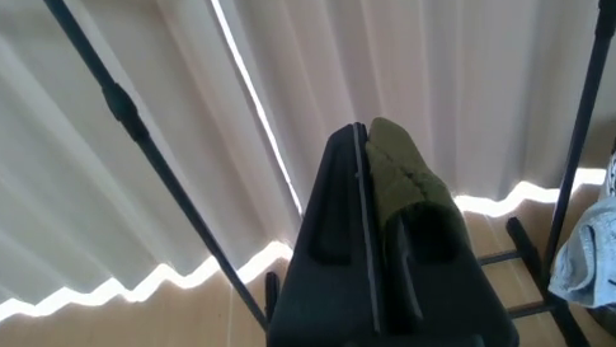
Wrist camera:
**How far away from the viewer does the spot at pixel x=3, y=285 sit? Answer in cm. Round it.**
The depth of the spot at pixel x=3, y=285 is 132 centimetres.

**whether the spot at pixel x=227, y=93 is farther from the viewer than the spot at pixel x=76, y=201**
No

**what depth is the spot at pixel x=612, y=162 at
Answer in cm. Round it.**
The distance between the lens and the spot at pixel x=612, y=162 is 75 centimetres.

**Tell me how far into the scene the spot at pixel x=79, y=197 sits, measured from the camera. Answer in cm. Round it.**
The z-distance from the camera to the spot at pixel x=79, y=197 is 110 centimetres.

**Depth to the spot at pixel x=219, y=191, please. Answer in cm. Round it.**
The distance from the camera to the spot at pixel x=219, y=191 comes out to 109 centimetres.

